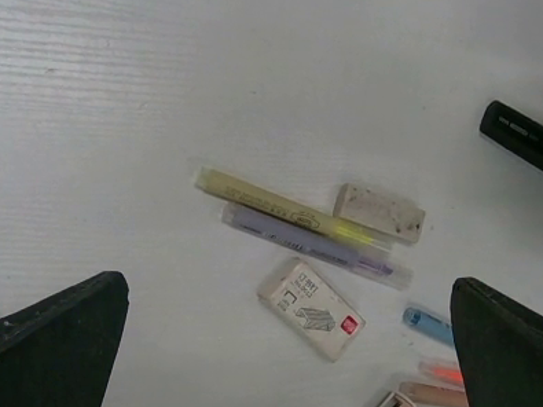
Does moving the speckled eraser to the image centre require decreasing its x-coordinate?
yes
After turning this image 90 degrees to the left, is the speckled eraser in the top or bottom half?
top
